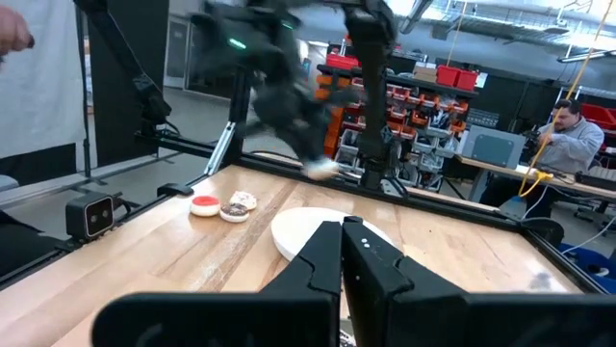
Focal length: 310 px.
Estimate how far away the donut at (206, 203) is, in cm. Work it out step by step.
Actual size ≈ 4.5 cm
Edge pixels: (191, 206), (219, 206)
Size in pixels = 219 - 191 = 28 px
Depth = focal length * actual size / size in pixels = 310 * 4.5 / 28 = 49.8 cm
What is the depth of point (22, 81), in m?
1.77
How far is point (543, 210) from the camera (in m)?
2.35
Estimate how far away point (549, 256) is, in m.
0.62
